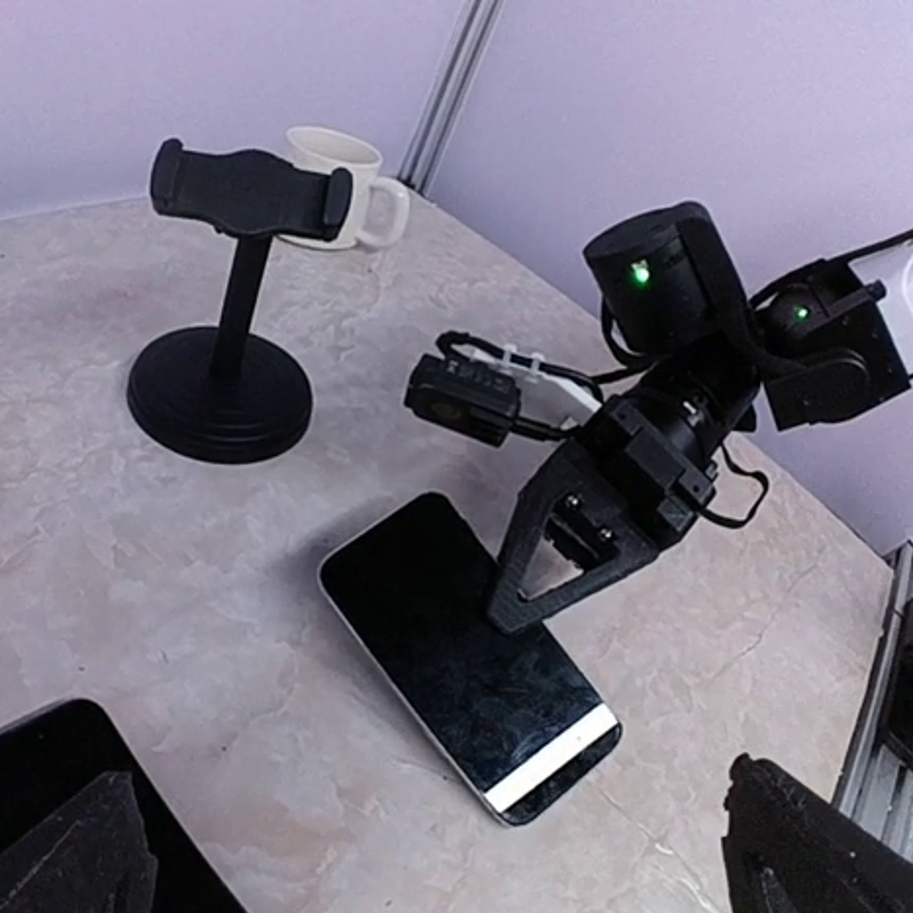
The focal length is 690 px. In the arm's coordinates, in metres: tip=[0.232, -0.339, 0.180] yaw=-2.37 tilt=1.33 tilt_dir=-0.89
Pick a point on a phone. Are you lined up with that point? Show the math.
Phone: pixel (506, 704)
Spot straight below the gripper: below the picture
Gap right in the picture ≈ 0.088 m
Gap up in the picture ≈ 0.116 m
Picture right, in the arm's axes = (cos(yaw), sin(yaw)) = (cos(-2.37), sin(-2.37)) = (-0.717, -0.697)
Picture up, in the arm's axes = (-sin(yaw), cos(yaw)) = (0.697, -0.717)
Move = gap right · picture right + gap up · picture up = 0.088 · (-0.717, -0.697) + 0.116 · (0.697, -0.717) = (0.018, -0.145) m
Target = tip + move = (0.232, -0.339) + (0.018, -0.145) = (0.250, -0.484) m
Length of the move = √(0.018² + (-0.145)²) = 0.146 m
Lined up (within 0.02 m)? 0.146 ≥ 0.02, so no
